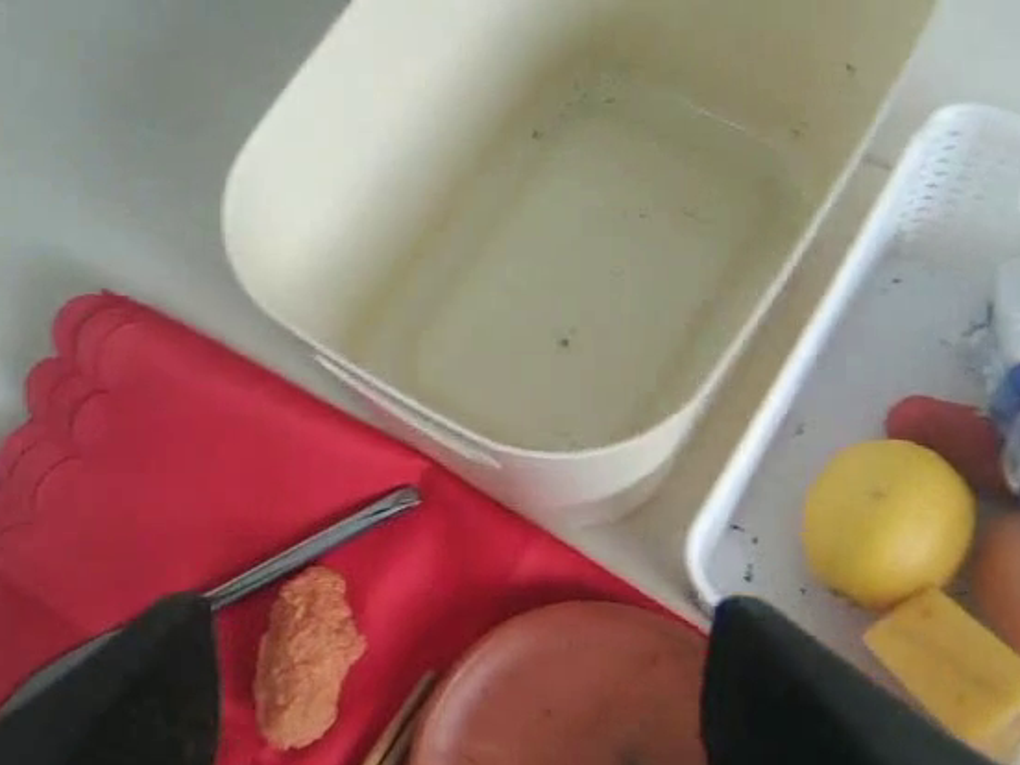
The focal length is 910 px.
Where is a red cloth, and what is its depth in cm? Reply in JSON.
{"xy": [169, 462], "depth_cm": 42.5}
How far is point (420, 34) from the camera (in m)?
0.367
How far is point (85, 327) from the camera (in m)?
0.428
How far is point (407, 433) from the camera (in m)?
0.369
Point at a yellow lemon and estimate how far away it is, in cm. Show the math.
Location: (891, 509)
Edge pixels: (850, 597), (925, 448)
Apparent size = √((925 − 850)² + (597 − 448)²) = 167 px
True size ≈ 6.0 cm
Depth = focal length × true size ÷ apparent size = 910 × 6.0 ÷ 167 = 32.7 cm
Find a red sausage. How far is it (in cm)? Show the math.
Location: (952, 429)
Edge pixels: (898, 401), (998, 464)
Apparent size = √((998 − 898)² + (464 − 401)²) = 118 px
True size ≈ 4.6 cm
Depth = focal length × true size ÷ apparent size = 910 × 4.6 ÷ 118 = 35.5 cm
